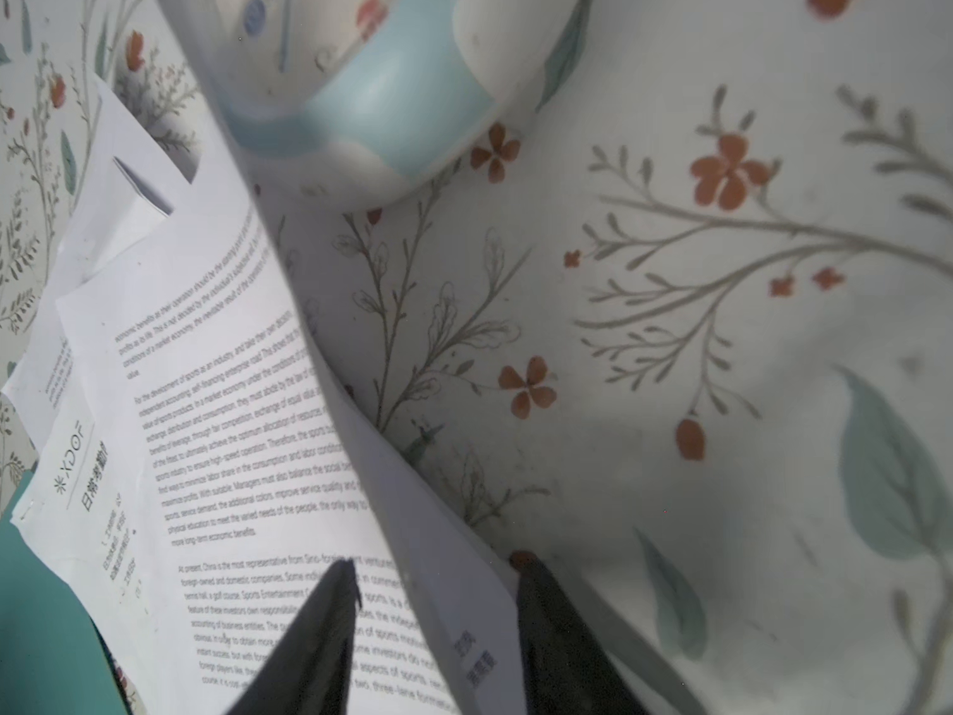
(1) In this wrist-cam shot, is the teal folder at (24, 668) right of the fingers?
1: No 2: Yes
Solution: 1: No
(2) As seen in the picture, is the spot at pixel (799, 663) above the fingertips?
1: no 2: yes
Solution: 1: no
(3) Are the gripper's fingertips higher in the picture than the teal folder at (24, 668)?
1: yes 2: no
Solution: 1: yes
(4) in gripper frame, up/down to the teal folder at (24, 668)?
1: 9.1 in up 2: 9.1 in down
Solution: 2: 9.1 in down
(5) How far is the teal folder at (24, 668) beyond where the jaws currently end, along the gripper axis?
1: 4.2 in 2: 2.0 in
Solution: 1: 4.2 in
